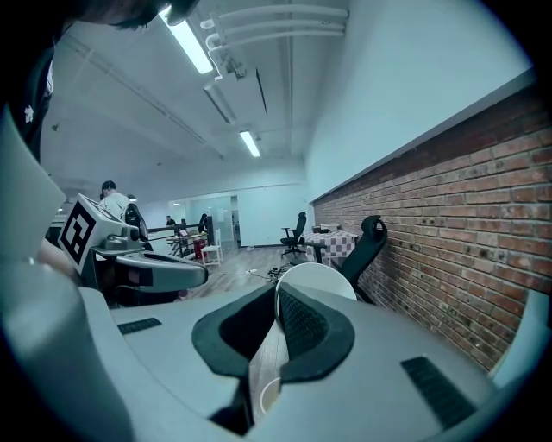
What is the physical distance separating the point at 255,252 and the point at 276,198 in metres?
1.90

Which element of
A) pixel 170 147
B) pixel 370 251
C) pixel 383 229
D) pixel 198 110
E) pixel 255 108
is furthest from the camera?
pixel 170 147

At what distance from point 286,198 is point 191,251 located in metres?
3.50

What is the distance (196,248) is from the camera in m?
3.37

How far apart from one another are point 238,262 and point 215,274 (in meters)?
0.72

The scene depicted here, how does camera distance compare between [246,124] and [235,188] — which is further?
[235,188]

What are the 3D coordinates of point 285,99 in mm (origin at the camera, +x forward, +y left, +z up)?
(1911, -122, 2228)

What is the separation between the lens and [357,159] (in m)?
1.08

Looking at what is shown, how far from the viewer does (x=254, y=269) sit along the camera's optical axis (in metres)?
2.57

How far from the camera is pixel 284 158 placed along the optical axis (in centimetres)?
422.2

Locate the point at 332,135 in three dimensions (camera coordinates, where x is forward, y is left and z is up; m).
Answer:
(1.563, -0.758, 1.185)

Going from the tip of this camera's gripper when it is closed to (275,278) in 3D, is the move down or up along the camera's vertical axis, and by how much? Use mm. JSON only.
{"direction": "down", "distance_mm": 905}

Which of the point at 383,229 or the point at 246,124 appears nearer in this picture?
the point at 383,229

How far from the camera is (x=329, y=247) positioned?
1.48 metres

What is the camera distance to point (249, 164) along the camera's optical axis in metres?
4.30

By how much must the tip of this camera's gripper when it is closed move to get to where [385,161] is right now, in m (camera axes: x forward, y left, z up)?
(0.684, -0.830, 0.499)

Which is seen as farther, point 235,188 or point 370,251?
point 235,188

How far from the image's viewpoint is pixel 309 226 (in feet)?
14.19

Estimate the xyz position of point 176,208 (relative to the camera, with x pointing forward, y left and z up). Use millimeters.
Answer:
(4679, 4326, 468)

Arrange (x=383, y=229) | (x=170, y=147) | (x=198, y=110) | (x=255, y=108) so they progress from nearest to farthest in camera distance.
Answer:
(x=383, y=229), (x=255, y=108), (x=198, y=110), (x=170, y=147)

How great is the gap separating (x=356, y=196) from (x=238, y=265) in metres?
2.73

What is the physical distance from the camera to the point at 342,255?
1.48 meters

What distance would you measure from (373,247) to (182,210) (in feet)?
20.31

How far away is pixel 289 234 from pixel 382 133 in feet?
10.54

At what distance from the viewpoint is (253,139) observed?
2.68m

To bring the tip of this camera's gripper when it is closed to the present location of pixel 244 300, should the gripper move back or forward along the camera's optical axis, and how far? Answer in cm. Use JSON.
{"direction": "back", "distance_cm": 3.5}

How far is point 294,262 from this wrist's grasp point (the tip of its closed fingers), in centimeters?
78.8
